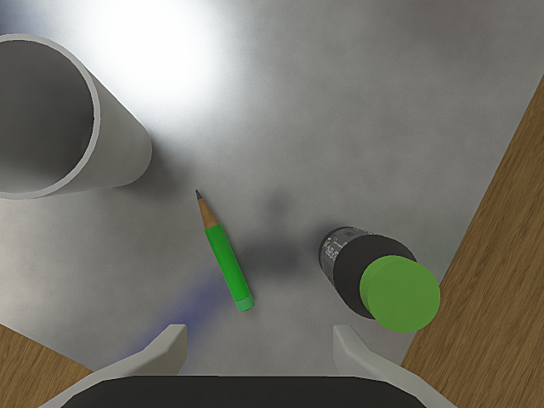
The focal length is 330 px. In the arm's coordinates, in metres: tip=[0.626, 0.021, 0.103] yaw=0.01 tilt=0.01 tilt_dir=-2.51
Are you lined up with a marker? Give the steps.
Marker: pixel (225, 257)
Where the gripper would land: (265, 297)
Error right in the picture: about -0.028 m
Error up in the picture: about 0.031 m
Picture right, in the arm's axes = (cos(yaw), sin(yaw)) = (cos(0.01), sin(0.01)) = (1.000, 0.010)
Picture up, in the arm's axes = (-sin(yaw), cos(yaw)) = (-0.010, 1.000)
Move = error right * picture right + error up * picture up = -0.028 * (1.000, 0.010) + 0.031 * (-0.010, 1.000) = (-0.028, 0.031) m
Target = tip + move = (0.626, 0.021) + (-0.028, 0.031) = (0.598, 0.052) m
Distance to move = sqrt((-0.028)^2 + 0.031^2) = 0.042 m
Lined up (within 0.02 m)? 0.042 >= 0.02, so no
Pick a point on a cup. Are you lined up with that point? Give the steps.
Cup: pixel (61, 125)
Where the gripper would land: (265, 297)
Error right in the picture: about -0.138 m
Error up in the picture: about 0.123 m
Picture right, in the arm's axes = (cos(yaw), sin(yaw)) = (cos(0.01), sin(0.01)) = (1.000, 0.010)
Picture up, in the arm's axes = (-sin(yaw), cos(yaw)) = (-0.010, 1.000)
Move = error right * picture right + error up * picture up = -0.138 * (1.000, 0.010) + 0.123 * (-0.010, 1.000) = (-0.139, 0.122) m
Target = tip + move = (0.626, 0.021) + (-0.139, 0.122) = (0.487, 0.143) m
Distance to move = sqrt((-0.139)^2 + 0.122^2) = 0.185 m
Lined up (within 0.02 m)? 0.185 >= 0.02, so no
